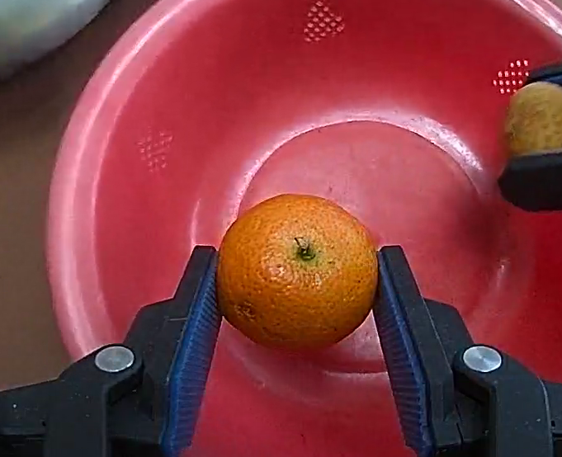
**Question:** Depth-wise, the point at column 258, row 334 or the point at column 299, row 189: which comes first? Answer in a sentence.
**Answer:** Checking the point at column 258, row 334 against the point at column 299, row 189, the one with less depth is the point at column 258, row 334.

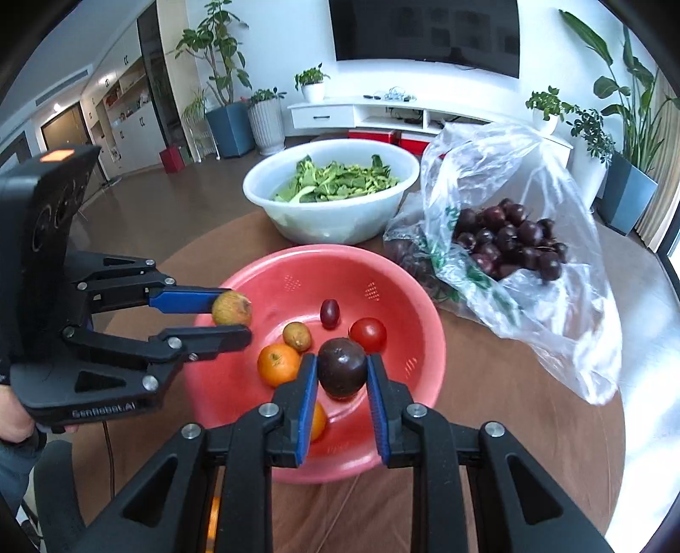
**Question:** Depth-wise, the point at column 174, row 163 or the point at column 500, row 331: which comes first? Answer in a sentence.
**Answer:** Checking the point at column 174, row 163 against the point at column 500, row 331, the one with less depth is the point at column 500, row 331.

